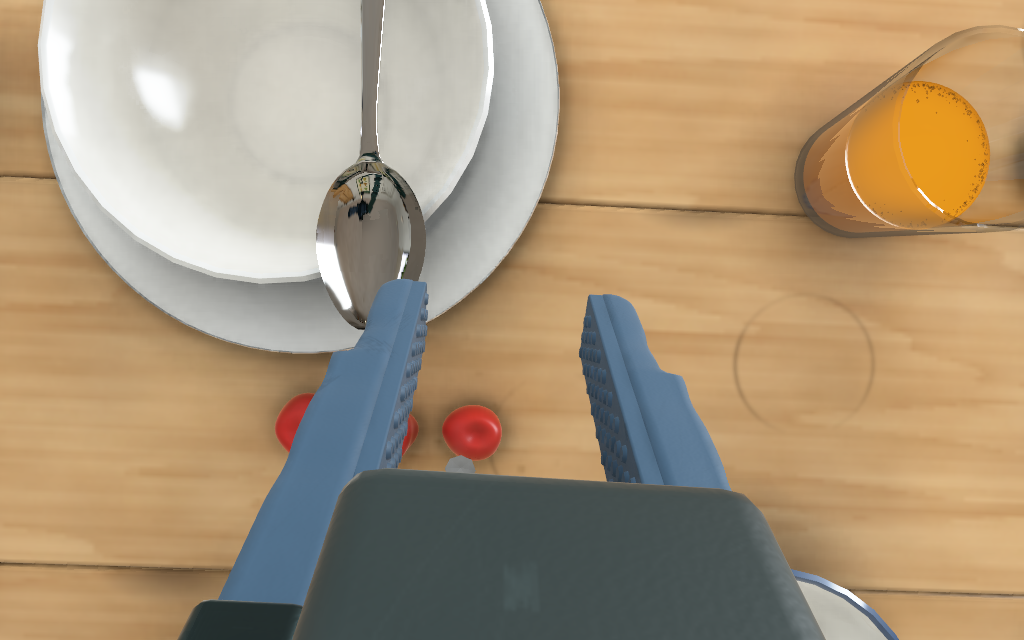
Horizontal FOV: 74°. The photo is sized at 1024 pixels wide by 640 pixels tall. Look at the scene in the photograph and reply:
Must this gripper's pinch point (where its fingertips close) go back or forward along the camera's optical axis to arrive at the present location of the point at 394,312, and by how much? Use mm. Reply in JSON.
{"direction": "back", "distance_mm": 23}

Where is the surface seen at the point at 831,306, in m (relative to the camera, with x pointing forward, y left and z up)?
(0.334, -0.156, 0.007)

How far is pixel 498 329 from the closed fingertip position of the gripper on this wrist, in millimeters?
160

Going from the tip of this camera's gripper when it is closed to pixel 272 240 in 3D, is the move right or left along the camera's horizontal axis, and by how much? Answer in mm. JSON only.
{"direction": "left", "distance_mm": 100}

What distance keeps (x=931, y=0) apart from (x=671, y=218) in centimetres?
16.6

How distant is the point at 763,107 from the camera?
331mm

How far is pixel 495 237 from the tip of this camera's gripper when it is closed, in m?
0.147

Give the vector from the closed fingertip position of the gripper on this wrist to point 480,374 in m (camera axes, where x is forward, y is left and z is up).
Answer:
(0.160, 0.014, -0.027)

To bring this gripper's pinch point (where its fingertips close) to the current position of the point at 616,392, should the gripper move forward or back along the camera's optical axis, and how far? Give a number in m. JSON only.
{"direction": "back", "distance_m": 0.043}

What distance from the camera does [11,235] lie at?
321 mm

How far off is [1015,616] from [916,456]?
9.6 cm

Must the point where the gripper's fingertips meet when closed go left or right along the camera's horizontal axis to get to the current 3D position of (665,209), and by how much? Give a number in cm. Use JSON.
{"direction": "right", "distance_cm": 7.7}

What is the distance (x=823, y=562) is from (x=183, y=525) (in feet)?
1.022

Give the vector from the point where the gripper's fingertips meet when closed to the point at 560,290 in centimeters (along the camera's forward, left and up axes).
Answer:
(16.1, -2.5, 1.4)

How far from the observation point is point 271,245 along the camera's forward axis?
0.284 m

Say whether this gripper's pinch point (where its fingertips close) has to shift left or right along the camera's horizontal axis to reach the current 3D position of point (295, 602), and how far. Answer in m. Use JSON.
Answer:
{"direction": "left", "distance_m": 0.023}

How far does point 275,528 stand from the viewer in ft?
0.283

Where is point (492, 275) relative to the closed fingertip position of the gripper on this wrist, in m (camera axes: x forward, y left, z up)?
(0.160, 0.008, 0.021)

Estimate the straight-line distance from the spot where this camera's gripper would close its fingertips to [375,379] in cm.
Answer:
5.4

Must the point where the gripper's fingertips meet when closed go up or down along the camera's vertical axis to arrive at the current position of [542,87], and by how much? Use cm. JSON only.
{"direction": "up", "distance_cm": 10.5}
